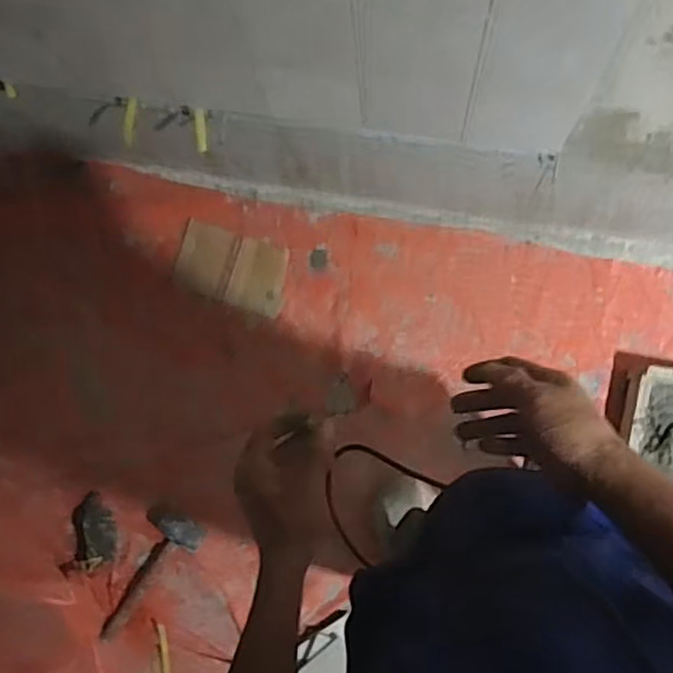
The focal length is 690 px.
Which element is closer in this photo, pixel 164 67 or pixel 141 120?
pixel 164 67

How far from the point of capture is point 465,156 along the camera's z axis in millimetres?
1206

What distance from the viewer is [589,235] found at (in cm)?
148.7

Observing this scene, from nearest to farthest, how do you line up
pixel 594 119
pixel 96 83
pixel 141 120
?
1. pixel 594 119
2. pixel 96 83
3. pixel 141 120

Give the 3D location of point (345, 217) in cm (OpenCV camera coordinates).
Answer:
(1.8, -24.3, 154.6)

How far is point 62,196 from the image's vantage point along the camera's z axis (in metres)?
1.562

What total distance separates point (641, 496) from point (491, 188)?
37.01 inches

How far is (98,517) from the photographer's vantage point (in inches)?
56.19

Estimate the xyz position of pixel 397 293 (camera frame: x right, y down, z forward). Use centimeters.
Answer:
(12.7, -8.0, 148.0)

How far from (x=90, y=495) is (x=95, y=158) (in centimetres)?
71.2

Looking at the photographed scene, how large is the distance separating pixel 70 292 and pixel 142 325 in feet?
0.595

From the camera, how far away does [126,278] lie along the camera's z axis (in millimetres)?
1521

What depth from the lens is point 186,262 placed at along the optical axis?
1.525m

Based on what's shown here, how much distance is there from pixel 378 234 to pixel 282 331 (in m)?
0.291

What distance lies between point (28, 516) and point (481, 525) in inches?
45.85

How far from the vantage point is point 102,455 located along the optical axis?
4.712ft

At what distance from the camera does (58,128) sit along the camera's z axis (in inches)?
58.92

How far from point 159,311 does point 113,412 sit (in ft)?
0.772

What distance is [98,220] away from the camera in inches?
60.91

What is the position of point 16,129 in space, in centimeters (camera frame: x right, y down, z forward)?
(-66.8, -41.6, 154.0)

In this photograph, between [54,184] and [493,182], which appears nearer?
[493,182]

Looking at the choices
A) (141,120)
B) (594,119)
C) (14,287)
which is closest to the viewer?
(594,119)

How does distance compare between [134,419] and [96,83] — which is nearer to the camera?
[96,83]
